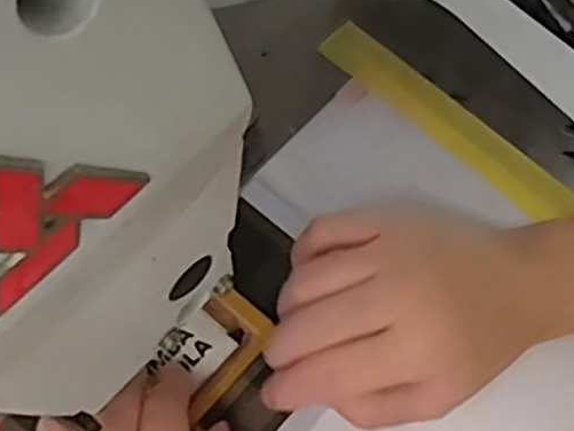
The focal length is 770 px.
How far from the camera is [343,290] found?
0.943 ft

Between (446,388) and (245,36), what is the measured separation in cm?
21.4

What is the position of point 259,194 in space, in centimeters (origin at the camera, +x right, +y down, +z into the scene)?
(-1.0, -1.0, 37.2)

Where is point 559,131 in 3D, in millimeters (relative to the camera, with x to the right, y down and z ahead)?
(137, -43, 370)

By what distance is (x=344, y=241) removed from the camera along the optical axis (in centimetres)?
29.9

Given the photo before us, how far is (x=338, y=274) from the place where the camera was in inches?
11.45

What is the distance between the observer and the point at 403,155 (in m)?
0.375

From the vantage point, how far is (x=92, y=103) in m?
0.148

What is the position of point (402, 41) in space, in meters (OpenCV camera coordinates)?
(0.061, -0.089, 0.395)

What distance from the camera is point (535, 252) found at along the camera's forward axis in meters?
0.310

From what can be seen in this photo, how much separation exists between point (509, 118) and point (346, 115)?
0.268 feet

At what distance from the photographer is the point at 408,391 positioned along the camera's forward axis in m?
0.285

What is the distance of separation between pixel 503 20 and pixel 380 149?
9.9cm

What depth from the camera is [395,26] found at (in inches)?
15.70

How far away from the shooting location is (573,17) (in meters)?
0.379
